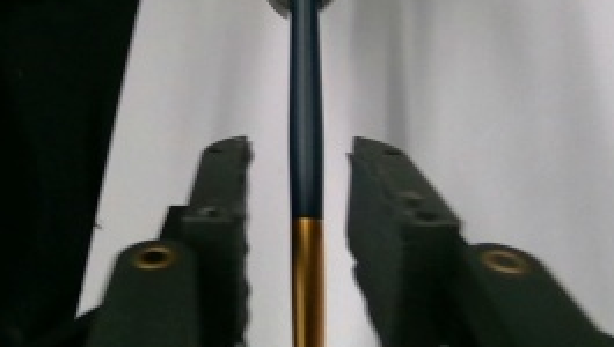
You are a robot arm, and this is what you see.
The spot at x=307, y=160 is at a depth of 0.099 metres.
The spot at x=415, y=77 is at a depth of 0.221 metres.
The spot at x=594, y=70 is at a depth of 0.223 metres.
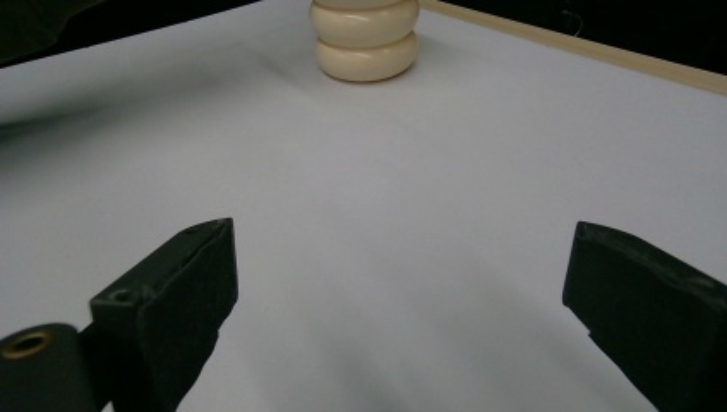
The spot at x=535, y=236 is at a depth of 0.206 metres.
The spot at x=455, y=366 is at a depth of 0.160 metres.
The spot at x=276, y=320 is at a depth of 0.184 metres.
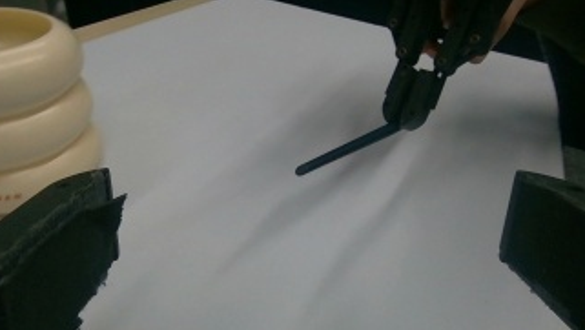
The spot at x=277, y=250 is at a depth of 0.243 metres.
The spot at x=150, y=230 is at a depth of 0.242 metres.
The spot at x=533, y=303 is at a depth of 0.236 metres.
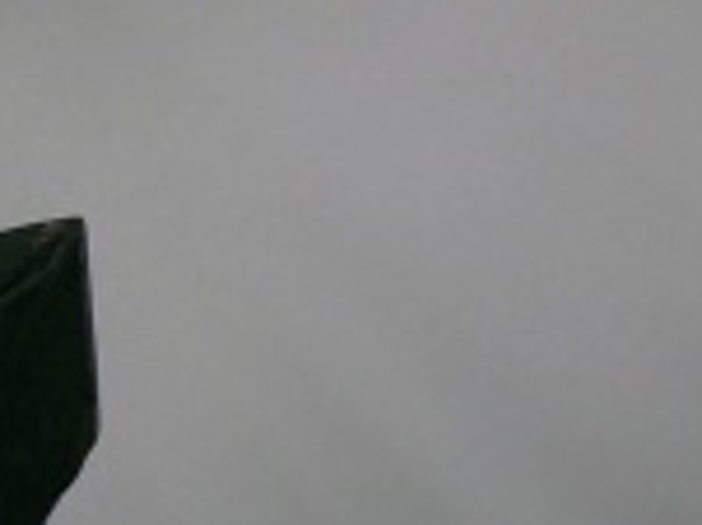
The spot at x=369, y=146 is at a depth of 0.258 metres.
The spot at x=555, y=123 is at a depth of 0.254 metres.
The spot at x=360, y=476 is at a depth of 0.195 metres.
